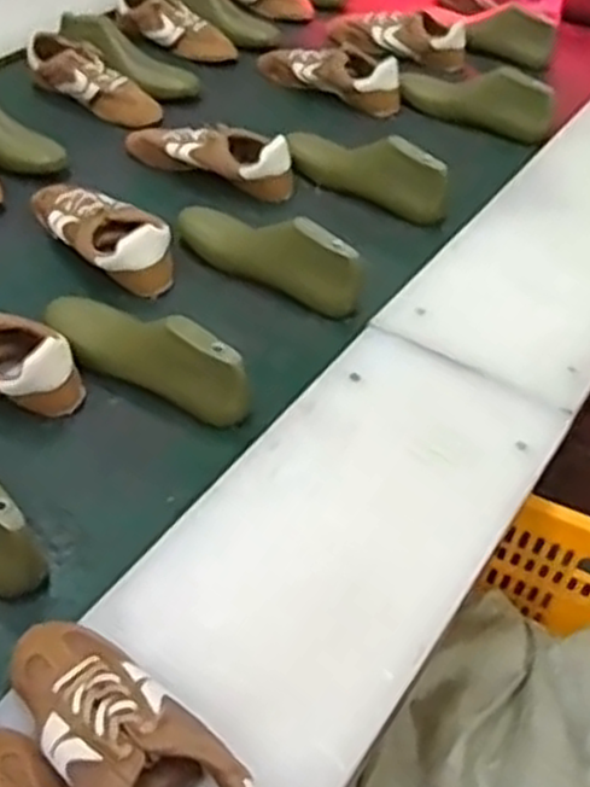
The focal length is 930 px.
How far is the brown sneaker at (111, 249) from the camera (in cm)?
118.8
